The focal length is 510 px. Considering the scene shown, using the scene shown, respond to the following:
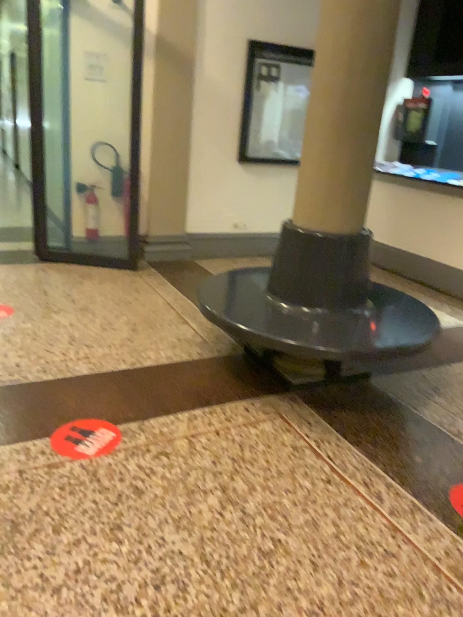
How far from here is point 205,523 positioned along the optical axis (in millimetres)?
1842

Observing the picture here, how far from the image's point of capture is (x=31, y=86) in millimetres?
4266

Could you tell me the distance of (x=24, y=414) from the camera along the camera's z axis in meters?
2.39

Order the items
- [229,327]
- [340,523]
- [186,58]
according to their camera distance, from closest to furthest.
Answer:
[340,523] < [229,327] < [186,58]

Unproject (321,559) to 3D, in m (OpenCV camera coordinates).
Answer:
(0.30, 0.86, 1.73)

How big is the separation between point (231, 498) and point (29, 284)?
282cm

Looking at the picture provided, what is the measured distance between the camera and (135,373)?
2.86m

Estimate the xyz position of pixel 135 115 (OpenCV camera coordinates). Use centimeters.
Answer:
(-80, -155, 429)

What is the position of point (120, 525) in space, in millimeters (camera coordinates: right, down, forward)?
(-384, 781, 1795)

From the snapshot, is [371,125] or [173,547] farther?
[371,125]

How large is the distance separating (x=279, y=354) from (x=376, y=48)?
1.65 metres

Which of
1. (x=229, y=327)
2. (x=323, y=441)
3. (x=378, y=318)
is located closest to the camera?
(x=323, y=441)

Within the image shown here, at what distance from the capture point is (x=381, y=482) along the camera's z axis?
216 cm

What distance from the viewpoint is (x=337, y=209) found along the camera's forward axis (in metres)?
2.63

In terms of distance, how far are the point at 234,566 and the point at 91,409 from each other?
1.11 m

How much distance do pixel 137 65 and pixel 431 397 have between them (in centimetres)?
341

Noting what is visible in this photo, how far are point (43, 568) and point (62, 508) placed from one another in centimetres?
26

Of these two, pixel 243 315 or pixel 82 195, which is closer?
pixel 243 315

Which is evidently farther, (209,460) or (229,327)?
(229,327)

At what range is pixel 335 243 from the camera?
267 cm

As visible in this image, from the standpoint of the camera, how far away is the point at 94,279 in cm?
438

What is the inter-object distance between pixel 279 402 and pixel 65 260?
9.49 ft

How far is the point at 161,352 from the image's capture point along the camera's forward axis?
10.3 ft
